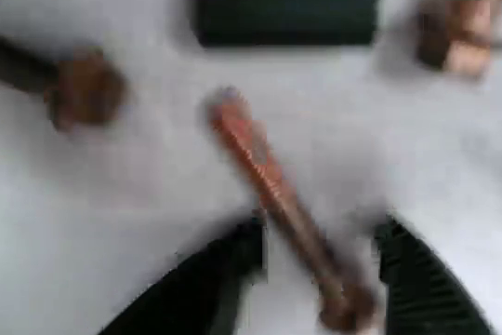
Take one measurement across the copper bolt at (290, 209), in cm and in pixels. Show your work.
Real span ≈ 8.1 cm
Endpoints: (221, 91), (361, 330)
Apparent span = √((361 − 221)² + (330 − 91)²) = 277 px
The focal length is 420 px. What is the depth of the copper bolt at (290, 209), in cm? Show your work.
Depth = focal length × real span ÷ apparent span = 420 × 8.1 ÷ 277 = 12.3 cm
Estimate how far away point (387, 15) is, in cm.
9.4
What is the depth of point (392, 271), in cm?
10.3
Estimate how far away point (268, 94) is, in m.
0.10
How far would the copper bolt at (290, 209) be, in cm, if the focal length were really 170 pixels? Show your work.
Depth = focal length × real span ÷ apparent span = 170 × 8.1 ÷ 277 = 5.0 cm
